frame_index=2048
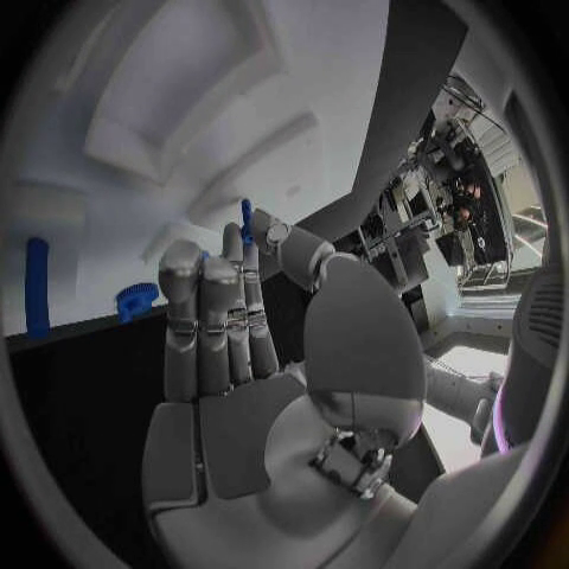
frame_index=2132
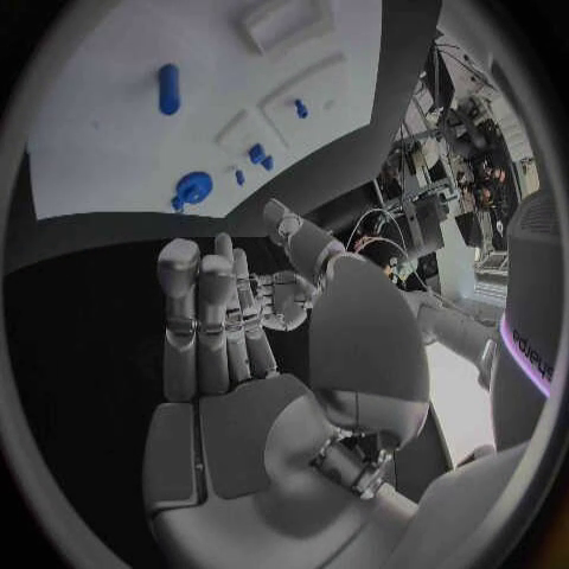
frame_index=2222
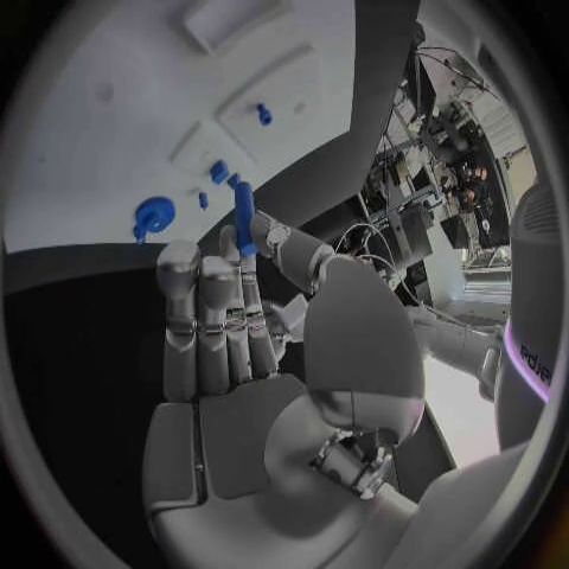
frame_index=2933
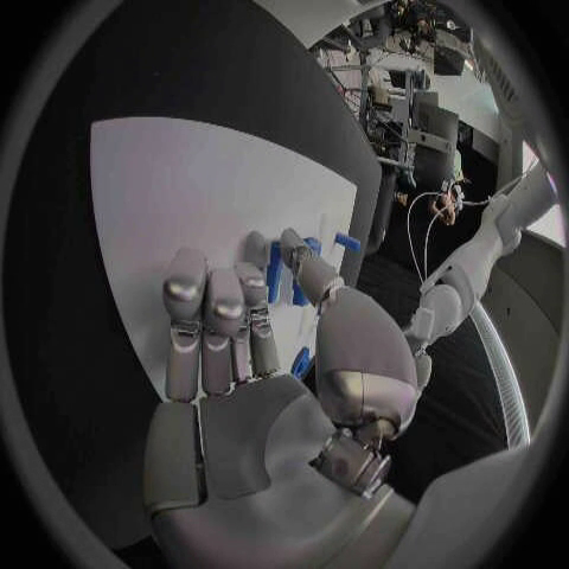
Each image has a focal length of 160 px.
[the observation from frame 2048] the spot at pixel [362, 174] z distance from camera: 18.4 cm
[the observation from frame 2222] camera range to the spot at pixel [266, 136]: 17.5 cm
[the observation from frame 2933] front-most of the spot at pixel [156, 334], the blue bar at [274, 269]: the spot at pixel [156, 334]
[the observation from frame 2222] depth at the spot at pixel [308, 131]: 19.3 cm
